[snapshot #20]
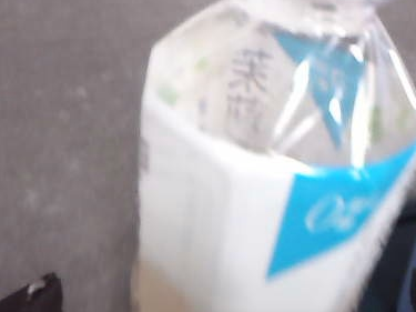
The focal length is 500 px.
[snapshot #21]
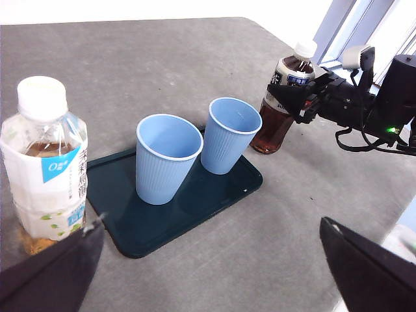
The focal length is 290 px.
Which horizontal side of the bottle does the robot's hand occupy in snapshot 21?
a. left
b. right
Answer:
b
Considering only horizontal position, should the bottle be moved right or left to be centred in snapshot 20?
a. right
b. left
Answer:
b
